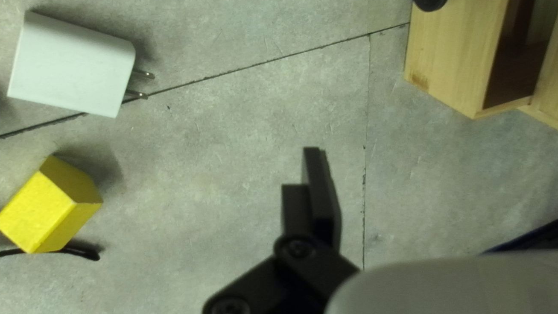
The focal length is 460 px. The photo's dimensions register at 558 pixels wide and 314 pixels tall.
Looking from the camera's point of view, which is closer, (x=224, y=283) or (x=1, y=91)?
(x=1, y=91)

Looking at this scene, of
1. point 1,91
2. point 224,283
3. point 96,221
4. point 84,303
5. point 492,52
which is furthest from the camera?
point 224,283

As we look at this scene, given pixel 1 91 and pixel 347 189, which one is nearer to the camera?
pixel 1 91

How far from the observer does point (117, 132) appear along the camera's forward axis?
0.891 ft

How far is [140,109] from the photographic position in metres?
0.270

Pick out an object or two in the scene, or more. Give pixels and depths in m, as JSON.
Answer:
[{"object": "white two-prong plug adapter", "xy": [71, 66], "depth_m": 0.219}, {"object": "pale wood drawer", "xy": [460, 47], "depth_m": 0.276}]

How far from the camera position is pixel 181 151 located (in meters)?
0.298

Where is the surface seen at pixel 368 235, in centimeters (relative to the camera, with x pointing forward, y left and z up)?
(43.0, -8.4, -7.3)

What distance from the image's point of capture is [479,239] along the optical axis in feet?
1.704

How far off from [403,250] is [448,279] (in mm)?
408

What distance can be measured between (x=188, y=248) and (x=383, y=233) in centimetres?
19.2

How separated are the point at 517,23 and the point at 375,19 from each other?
0.107 metres

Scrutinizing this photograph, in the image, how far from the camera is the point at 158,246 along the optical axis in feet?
1.086

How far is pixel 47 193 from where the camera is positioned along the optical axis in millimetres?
240

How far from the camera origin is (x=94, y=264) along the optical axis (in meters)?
0.315

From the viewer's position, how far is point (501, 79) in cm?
30.0

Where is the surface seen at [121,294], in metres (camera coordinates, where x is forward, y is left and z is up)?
(0.339, 0.118, -0.102)
